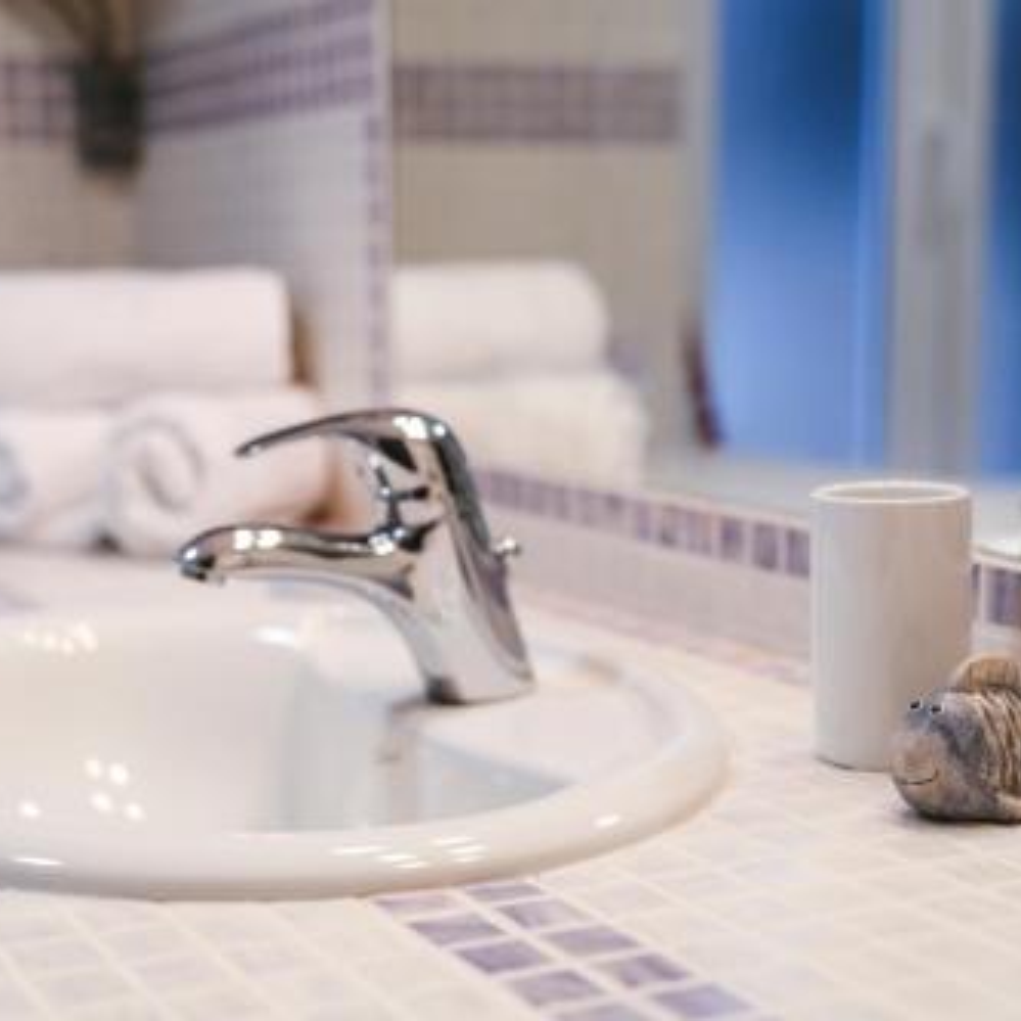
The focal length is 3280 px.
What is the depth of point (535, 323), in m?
1.956
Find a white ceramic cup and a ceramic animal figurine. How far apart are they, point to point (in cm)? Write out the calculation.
White ceramic cup: pixel (884, 608), depth ≈ 143.3 cm
Ceramic animal figurine: pixel (973, 746), depth ≈ 134.0 cm
Gap across the image ≈ 5.8 cm
Depth gap = 143.3 - 134.0 = 9.3 cm
Distance = √(gap across the image² + depth gap²) = √(5.8² + 9.3²) = 11.0 cm
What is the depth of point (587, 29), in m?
1.893
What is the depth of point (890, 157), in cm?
167.8
